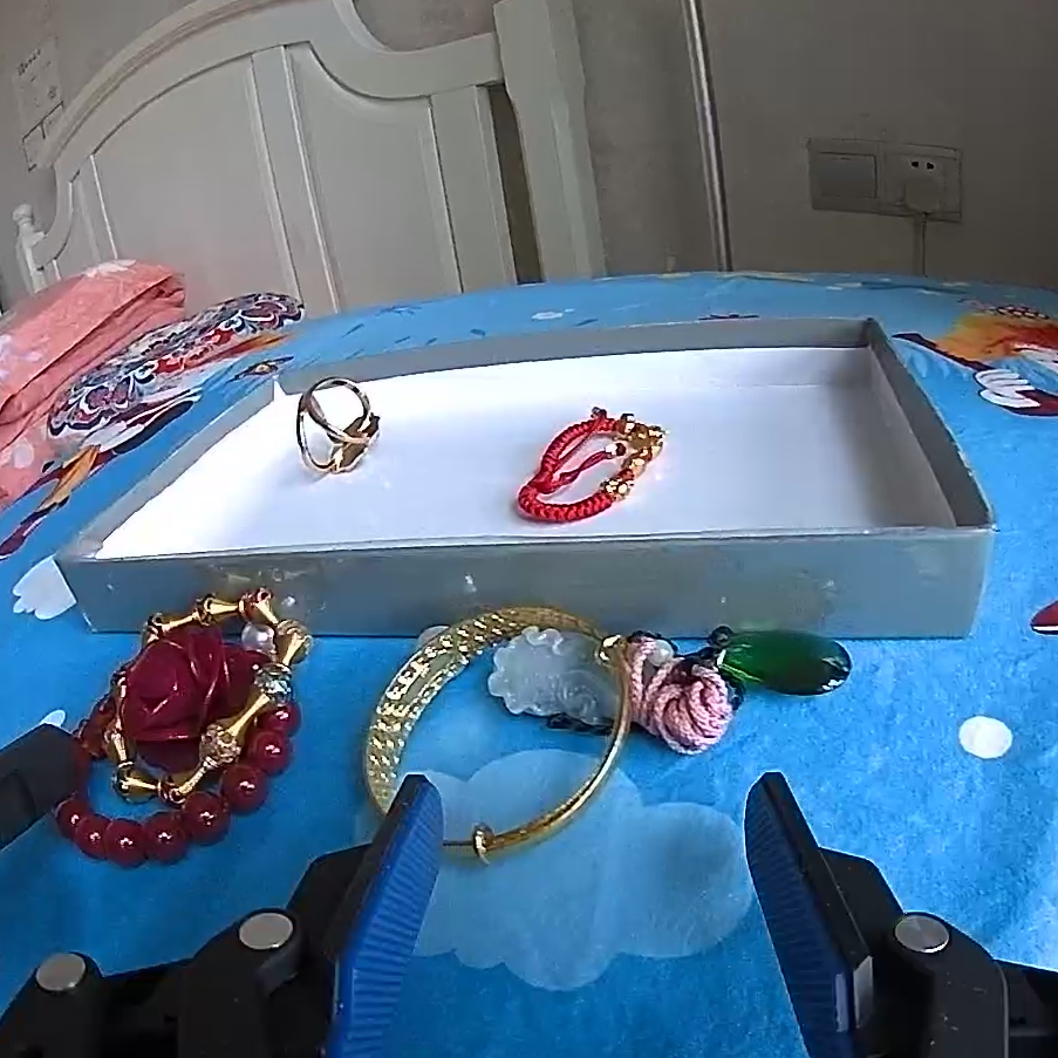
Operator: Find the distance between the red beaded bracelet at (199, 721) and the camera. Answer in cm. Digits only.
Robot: 16.0
